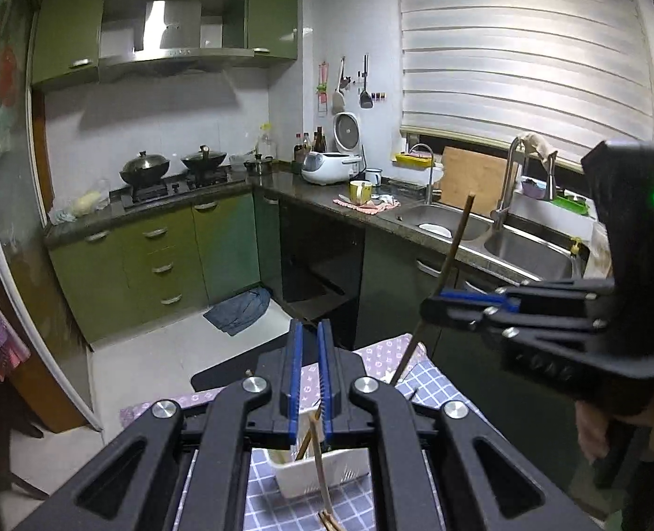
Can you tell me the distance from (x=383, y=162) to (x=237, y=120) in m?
1.193

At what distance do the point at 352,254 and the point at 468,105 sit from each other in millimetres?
958

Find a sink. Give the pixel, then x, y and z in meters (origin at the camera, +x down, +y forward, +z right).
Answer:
(493,240), at (-0.089, 0.950, 0.626)

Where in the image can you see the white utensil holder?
(330, 471)

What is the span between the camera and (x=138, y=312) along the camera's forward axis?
1466mm

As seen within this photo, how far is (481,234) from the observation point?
997 millimetres

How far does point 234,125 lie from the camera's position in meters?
1.948

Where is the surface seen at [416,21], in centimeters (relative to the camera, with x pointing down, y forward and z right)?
(-134.3, 111.6, 52.8)

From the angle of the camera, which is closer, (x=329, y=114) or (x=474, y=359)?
(x=474, y=359)

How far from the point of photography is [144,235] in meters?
1.326

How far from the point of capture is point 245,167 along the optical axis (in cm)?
190.3

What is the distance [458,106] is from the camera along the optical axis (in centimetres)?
119.5

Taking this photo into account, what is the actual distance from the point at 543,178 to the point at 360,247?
96.1 centimetres

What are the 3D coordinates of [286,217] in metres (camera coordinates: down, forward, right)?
(-0.252, 1.493, -0.212)

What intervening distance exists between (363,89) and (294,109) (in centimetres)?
58.6

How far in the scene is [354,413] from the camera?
0.073 meters

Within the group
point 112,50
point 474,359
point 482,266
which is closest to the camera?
point 482,266

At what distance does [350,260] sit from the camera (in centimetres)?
123.0

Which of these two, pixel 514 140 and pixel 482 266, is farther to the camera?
pixel 514 140
